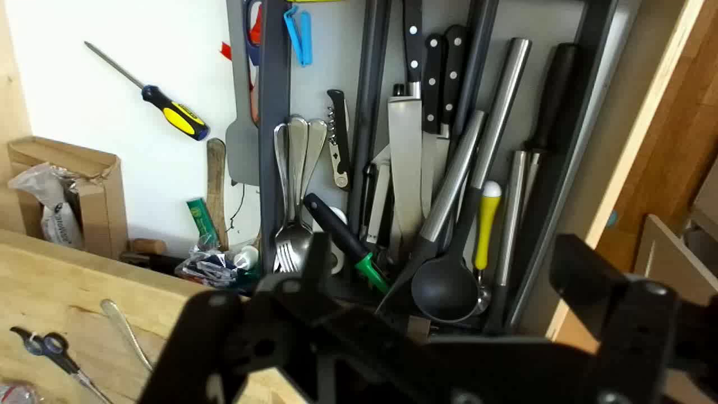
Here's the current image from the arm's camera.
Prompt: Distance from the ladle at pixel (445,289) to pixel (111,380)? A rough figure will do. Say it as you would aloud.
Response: Forty-two centimetres.

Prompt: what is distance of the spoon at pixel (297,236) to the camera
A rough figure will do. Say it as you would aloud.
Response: Fifty-five centimetres.

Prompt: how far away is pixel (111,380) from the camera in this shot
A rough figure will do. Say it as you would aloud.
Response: Fifty centimetres.

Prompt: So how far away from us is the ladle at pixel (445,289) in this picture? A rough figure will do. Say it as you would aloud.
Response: Fifty-one centimetres.

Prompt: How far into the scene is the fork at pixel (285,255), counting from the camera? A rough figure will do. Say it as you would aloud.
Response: Fifty-five centimetres.

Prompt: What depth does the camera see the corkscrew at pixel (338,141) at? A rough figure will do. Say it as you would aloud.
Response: Fifty centimetres.

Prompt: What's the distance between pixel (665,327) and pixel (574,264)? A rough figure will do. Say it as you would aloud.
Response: Five centimetres.

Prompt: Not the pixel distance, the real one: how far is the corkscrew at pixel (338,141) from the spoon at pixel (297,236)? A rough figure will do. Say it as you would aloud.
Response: Fourteen centimetres.

